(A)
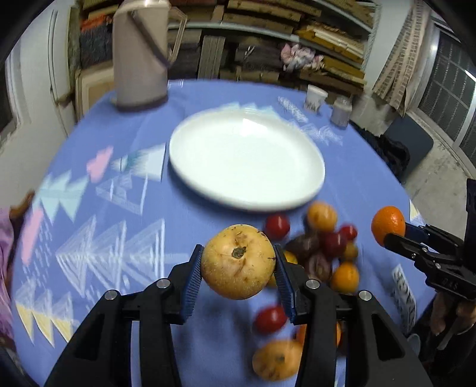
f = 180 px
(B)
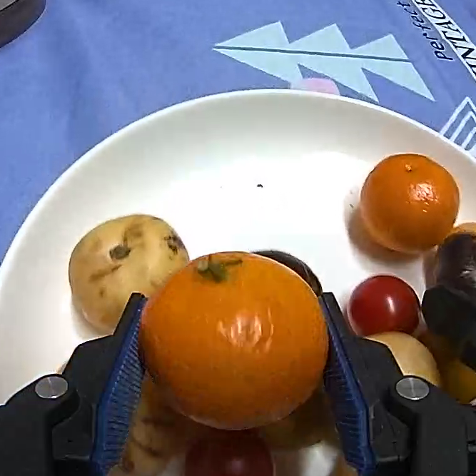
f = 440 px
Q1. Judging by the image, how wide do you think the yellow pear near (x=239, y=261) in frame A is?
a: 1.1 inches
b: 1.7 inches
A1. b

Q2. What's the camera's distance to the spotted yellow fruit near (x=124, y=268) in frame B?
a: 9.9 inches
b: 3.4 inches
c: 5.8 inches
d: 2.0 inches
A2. c

